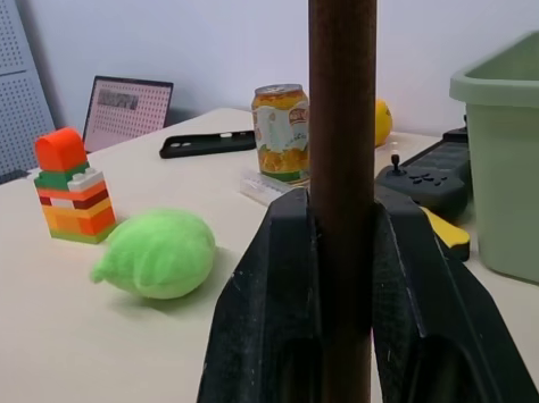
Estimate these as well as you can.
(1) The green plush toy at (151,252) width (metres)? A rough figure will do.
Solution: My estimate is 0.08 m.
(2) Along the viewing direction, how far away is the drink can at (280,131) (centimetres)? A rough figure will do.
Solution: Estimated at 49 cm.
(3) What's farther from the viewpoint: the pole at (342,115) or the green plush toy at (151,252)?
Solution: Farther: the green plush toy
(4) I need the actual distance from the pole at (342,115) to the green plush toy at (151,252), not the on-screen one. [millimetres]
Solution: Roughly 273 mm in a straight line.
